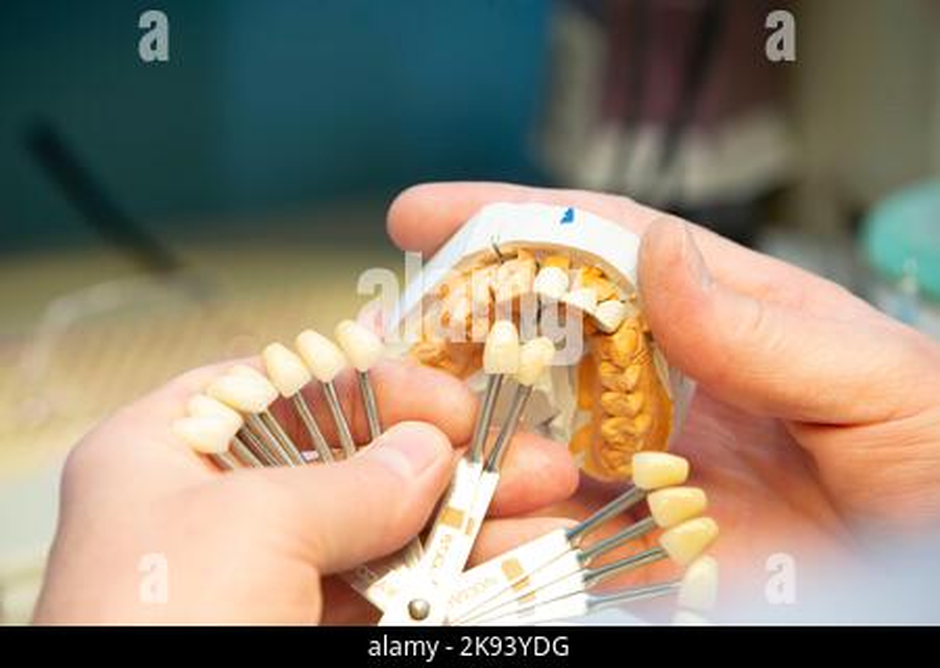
How far into the scene is the dental shade guide at [473, 474], counting from the camera, in mm? Digits only. -> 404
Depth-wise, which is further back, the metal rod at [485, 418] or the spot at pixel [742, 439]? -> spot at pixel [742, 439]
The dental shade guide at [473, 474] and the metal rod at [485, 418]: distance, in mm? Digits only. -> 14
Range to the spot at pixel [882, 554], in mm? Digits only. -> 437
Estimate, in the real 3D scene, the distance from the spot at pixel [742, 439] to the spot at pixel [667, 272]. Give it in mm. Digits only. -> 79
